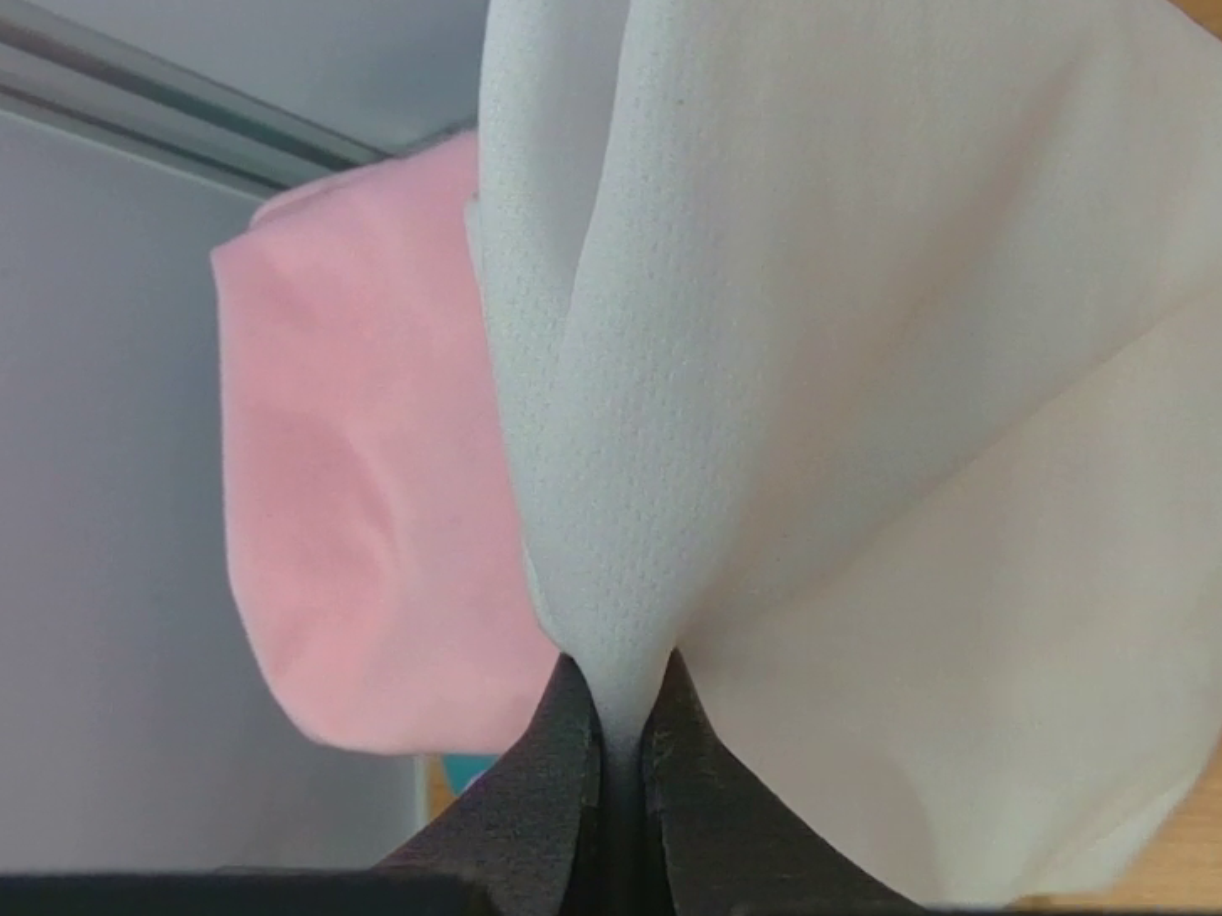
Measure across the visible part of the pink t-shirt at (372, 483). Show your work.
Physical size ~ 19.7 cm
Endpoints: (325, 180), (414, 751)
Size in pixels = sqrt((414 - 325)**2 + (751 - 180)**2) = 578 px
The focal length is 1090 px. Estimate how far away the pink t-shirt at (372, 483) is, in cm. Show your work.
Distance = focal length * physical size / size in pixels = 1090 * 19.7 / 578 = 37.2 cm
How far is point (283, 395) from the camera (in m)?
0.38
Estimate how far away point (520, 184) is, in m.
0.12
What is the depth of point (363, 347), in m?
0.37
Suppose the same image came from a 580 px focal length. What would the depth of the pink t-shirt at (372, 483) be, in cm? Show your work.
Distance = focal length * physical size / size in pixels = 580 * 19.7 / 578 = 19.8 cm
